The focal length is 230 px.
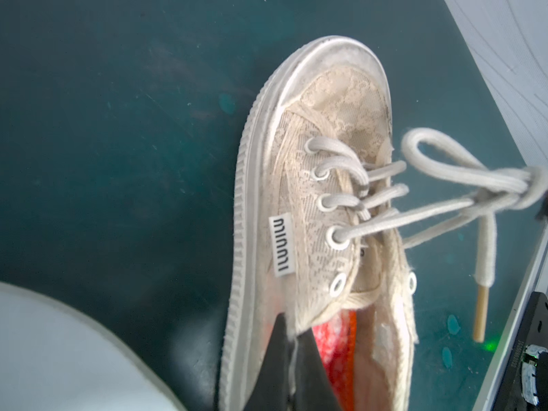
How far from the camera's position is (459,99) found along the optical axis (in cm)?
28.1

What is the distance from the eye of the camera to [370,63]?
0.499ft

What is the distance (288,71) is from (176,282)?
12.8 cm

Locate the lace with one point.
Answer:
(463, 207)

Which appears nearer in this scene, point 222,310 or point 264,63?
point 222,310

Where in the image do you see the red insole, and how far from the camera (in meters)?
[336,341], 0.108 meters

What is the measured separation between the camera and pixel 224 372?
0.118m

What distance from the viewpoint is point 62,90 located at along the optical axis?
131mm

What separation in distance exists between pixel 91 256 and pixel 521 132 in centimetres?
57.2

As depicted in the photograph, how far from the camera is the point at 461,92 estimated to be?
28.7 cm

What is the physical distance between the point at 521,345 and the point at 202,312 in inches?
14.05

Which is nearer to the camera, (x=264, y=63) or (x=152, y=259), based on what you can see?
(x=152, y=259)

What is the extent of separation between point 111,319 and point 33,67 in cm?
12.7

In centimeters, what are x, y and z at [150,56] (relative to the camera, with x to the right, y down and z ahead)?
(-7.7, -8.7, 14.9)

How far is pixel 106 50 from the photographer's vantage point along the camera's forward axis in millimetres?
141

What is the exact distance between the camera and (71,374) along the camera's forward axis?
98mm

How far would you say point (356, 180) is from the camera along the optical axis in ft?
0.393

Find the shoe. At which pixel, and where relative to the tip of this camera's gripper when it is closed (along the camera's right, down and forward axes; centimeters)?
(321,177), offset (1.7, -6.2, 2.0)

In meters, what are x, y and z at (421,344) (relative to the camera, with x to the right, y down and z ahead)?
(0.131, 0.115, 0.195)

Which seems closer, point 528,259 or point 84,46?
point 84,46
